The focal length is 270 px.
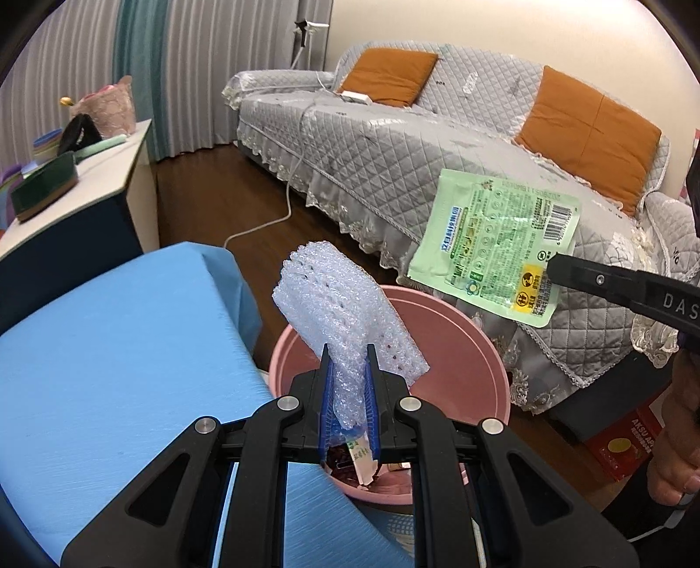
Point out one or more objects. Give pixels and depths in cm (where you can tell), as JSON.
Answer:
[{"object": "pink bin", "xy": [490, 350], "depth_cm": 27.6}, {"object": "blue-covered table", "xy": [110, 372]}, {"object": "white cable", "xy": [289, 207]}]

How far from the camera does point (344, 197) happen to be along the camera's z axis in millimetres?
739

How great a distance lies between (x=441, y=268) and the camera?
0.647ft

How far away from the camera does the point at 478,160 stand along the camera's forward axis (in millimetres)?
416

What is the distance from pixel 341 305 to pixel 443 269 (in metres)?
0.108

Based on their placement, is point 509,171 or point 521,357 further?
point 521,357

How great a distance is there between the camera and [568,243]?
0.126 metres

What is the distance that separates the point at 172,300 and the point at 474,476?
0.283 meters

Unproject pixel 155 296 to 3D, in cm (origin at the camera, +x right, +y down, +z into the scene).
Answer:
(-20.8, 1.2, 23.3)

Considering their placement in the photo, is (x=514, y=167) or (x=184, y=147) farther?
(x=184, y=147)

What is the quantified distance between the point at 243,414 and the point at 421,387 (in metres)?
0.301

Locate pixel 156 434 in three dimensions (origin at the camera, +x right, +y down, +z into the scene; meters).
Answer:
(-0.144, 0.111, 0.138)

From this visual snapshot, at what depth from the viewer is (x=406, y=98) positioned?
3.355ft

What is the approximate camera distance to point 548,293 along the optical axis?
0.438ft

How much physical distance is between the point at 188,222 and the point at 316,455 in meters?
1.109

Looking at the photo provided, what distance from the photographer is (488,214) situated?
6.62 inches

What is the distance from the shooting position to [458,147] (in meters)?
0.456

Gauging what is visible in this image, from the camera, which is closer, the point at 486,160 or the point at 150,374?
the point at 150,374
